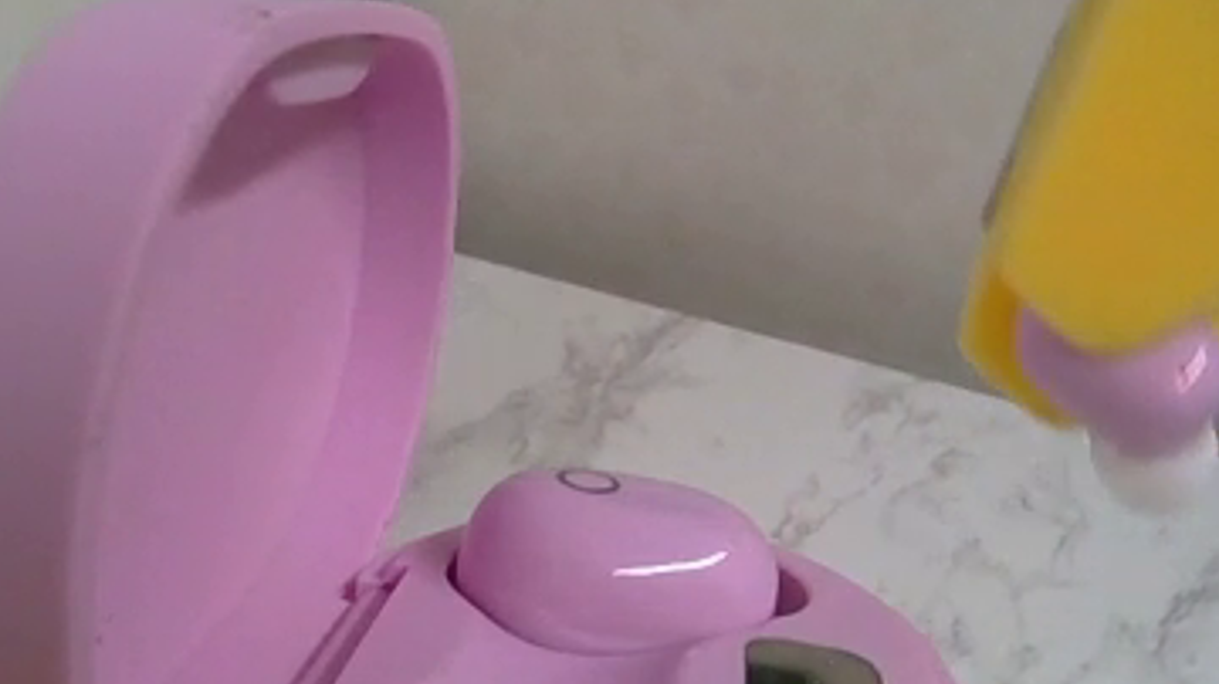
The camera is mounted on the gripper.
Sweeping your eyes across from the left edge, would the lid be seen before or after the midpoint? before
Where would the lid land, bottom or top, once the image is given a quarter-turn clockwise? top
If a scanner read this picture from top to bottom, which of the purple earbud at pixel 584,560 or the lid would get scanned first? the lid
